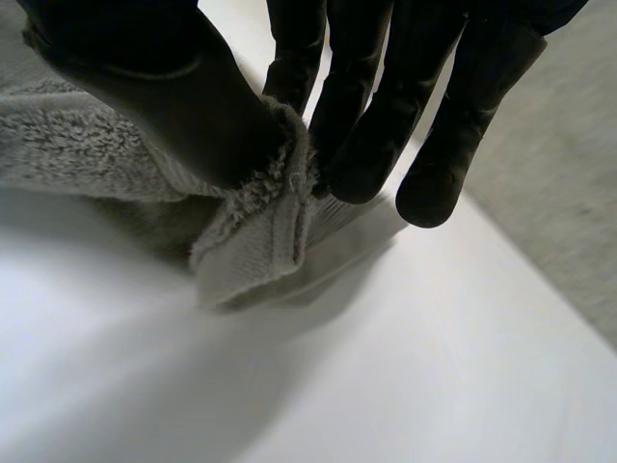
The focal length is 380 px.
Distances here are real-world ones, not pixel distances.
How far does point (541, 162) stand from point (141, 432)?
615mm

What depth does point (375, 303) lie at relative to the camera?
31.3cm

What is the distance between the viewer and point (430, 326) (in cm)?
33.5

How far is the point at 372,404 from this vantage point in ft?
0.82

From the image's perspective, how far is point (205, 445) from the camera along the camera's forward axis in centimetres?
18.3

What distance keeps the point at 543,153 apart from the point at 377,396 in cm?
49.0

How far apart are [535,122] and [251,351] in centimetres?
55.3

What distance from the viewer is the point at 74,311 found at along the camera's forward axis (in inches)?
7.23

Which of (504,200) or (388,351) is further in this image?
(504,200)

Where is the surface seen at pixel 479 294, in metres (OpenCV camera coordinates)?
(0.196, 0.075, 0.426)

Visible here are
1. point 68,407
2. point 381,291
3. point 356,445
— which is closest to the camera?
point 68,407

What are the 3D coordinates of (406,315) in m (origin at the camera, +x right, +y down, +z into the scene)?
(0.087, 0.075, 0.326)

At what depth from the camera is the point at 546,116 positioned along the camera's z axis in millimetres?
550

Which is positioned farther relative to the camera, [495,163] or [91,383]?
[495,163]

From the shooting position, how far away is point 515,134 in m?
0.58

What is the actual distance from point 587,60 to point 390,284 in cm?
44.1

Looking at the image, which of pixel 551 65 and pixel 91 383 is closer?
pixel 91 383

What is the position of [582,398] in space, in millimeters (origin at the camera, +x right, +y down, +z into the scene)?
(308, 189, 417)

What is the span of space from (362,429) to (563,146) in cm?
52.1

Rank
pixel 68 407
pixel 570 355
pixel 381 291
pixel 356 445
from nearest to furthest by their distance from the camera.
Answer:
1. pixel 68 407
2. pixel 356 445
3. pixel 381 291
4. pixel 570 355

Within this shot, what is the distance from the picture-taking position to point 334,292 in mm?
295

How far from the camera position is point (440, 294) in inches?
14.82

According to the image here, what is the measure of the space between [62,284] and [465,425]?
0.958 ft
